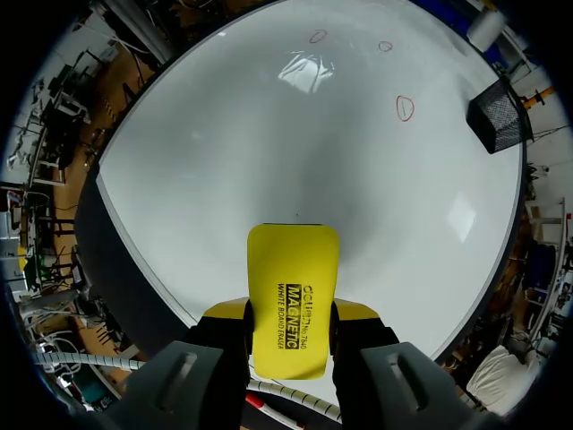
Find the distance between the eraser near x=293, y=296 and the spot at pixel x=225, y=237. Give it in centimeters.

10.1cm.

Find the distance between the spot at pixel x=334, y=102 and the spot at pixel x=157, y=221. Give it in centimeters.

22.7cm.

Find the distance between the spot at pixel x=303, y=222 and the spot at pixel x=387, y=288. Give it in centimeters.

10.6cm.

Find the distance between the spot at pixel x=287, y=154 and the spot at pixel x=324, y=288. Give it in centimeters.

12.1cm.

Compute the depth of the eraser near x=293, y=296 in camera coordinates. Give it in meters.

0.089m.

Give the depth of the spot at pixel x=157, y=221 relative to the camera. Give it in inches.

6.7in.

